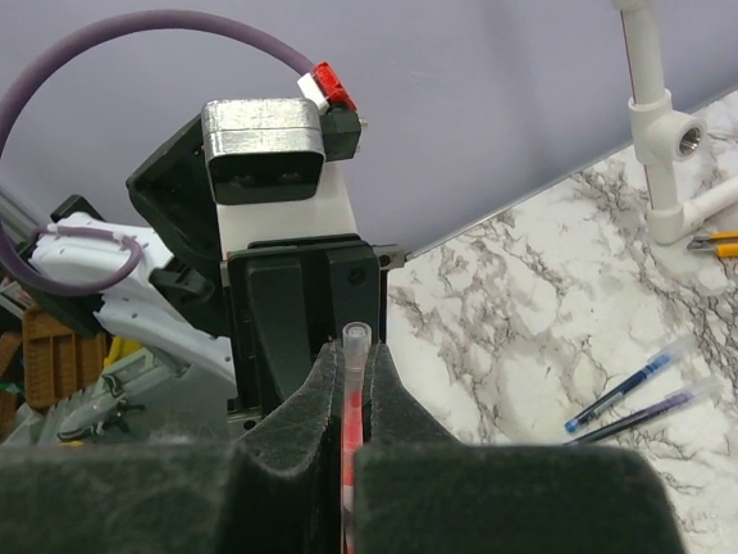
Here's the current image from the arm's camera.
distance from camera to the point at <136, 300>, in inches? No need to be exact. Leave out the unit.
19
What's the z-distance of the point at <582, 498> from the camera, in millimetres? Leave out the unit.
30
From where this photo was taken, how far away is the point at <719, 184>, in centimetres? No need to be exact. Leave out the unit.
56
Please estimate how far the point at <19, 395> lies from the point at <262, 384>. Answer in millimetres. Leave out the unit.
2374
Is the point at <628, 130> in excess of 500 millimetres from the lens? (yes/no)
yes
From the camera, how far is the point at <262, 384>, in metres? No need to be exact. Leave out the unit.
0.21
